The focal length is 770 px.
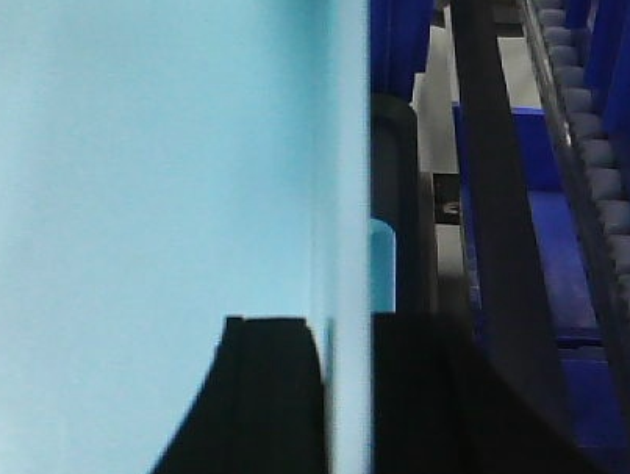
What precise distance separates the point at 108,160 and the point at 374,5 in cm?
41.6

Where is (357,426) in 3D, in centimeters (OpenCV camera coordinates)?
(0.5, 2.1, 8.8)

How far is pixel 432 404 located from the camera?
9.3 centimetres

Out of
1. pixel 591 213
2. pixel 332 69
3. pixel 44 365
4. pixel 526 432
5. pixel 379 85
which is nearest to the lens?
pixel 526 432

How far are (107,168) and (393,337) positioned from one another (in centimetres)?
13.2

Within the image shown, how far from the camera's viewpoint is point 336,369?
9.4cm

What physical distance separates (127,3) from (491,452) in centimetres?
17.8

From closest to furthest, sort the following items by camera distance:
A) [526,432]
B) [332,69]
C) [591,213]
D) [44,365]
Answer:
[526,432] → [332,69] → [44,365] → [591,213]

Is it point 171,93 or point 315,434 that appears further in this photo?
point 171,93

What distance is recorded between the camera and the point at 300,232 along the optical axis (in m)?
0.213

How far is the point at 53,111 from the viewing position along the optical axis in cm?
21.0

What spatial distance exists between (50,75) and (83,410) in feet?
0.290

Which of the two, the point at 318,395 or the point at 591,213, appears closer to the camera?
the point at 318,395

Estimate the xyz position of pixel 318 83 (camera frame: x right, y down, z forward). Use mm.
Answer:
(1, -45, 222)

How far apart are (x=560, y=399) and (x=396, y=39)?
0.301 meters

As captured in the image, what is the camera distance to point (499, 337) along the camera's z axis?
19.70 inches

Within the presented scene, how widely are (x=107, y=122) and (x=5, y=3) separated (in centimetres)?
4.8

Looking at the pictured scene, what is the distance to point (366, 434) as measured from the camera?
3.42 inches

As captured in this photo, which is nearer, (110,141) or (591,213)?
(110,141)

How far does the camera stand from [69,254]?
0.214 metres

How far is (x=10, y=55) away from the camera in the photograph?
21.1cm

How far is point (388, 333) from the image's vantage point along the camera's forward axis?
10.3 cm

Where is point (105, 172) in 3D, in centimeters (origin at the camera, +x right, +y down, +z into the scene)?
(-5.7, -1.8, 21.2)
